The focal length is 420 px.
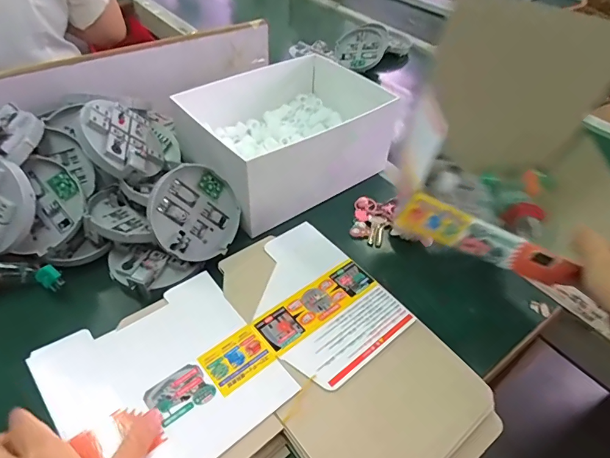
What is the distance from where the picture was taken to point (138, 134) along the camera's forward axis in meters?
0.500

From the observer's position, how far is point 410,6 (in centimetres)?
121.3

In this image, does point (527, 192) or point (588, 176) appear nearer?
point (588, 176)

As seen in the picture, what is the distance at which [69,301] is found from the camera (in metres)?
0.445

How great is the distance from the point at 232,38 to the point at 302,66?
0.412ft

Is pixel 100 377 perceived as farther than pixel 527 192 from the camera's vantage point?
No

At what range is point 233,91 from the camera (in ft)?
2.324

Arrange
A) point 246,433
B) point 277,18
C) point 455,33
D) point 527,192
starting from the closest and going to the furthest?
1. point 246,433
2. point 527,192
3. point 455,33
4. point 277,18

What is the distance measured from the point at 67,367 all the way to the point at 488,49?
1.874ft

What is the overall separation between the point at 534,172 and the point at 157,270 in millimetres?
435

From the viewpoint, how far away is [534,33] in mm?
434

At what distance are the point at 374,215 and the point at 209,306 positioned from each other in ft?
0.831

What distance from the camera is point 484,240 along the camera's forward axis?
39.2 cm

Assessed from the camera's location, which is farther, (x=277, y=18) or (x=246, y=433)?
(x=277, y=18)

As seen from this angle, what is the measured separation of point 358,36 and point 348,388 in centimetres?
77.3

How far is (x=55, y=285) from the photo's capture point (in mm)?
428

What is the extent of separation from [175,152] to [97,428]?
1.203 feet

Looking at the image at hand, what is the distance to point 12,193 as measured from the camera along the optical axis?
414 mm

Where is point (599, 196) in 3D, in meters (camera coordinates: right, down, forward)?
(0.283, -0.031, 0.399)

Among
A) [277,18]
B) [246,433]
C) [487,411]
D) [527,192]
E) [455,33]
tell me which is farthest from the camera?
[277,18]

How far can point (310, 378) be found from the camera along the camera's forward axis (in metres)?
0.366

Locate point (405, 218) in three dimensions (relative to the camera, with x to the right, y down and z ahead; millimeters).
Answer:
(100, -11, 412)

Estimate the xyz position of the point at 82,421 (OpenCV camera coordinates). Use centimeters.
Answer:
(-17.4, 15.0, 32.5)
